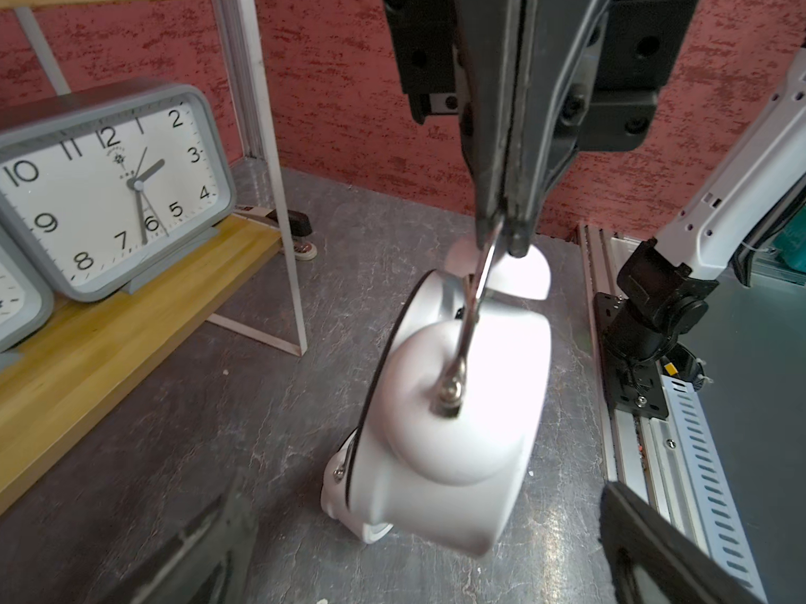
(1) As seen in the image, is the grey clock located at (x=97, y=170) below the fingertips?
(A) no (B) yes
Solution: (A) no
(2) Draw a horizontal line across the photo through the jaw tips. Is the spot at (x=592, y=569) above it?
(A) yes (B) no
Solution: (B) no
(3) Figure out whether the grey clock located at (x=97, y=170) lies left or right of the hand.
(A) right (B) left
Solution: (B) left
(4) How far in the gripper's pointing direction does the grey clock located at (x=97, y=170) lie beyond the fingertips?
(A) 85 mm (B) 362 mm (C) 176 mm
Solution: (C) 176 mm
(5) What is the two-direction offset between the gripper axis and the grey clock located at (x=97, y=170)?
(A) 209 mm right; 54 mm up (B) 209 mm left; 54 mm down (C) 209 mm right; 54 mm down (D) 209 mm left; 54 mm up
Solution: (D) 209 mm left; 54 mm up
